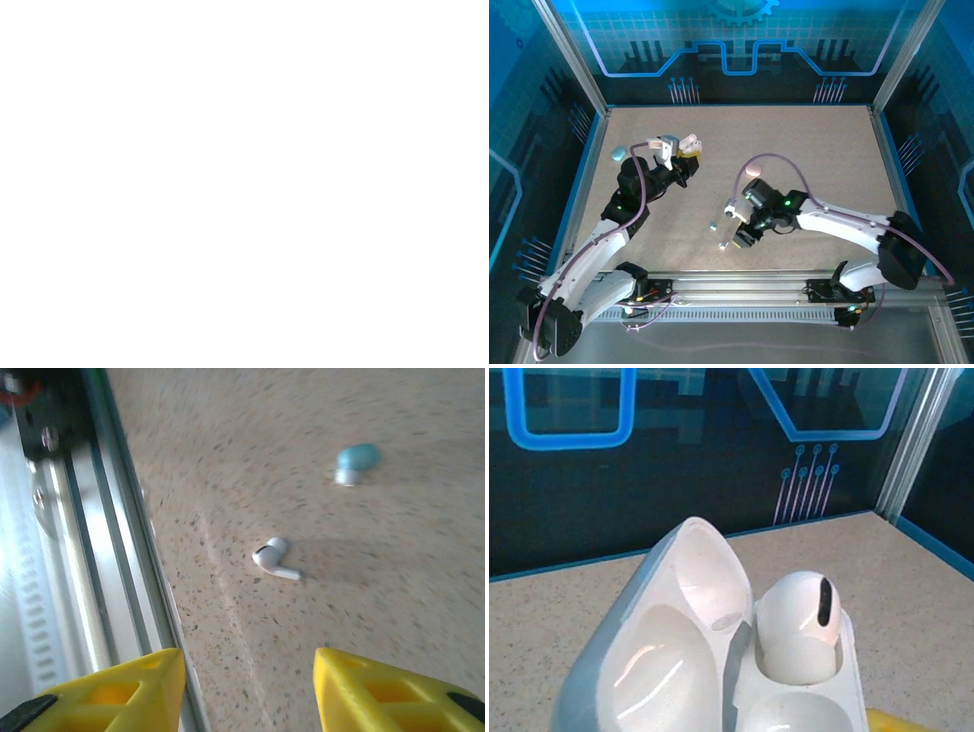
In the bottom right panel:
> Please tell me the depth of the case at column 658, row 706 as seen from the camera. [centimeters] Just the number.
5.9
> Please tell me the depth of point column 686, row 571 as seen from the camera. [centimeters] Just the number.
8.2
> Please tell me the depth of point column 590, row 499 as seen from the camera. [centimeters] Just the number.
60.6
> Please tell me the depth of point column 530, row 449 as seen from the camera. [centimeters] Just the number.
53.6
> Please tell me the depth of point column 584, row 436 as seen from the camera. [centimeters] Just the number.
55.9
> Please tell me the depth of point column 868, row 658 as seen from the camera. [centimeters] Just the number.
55.2
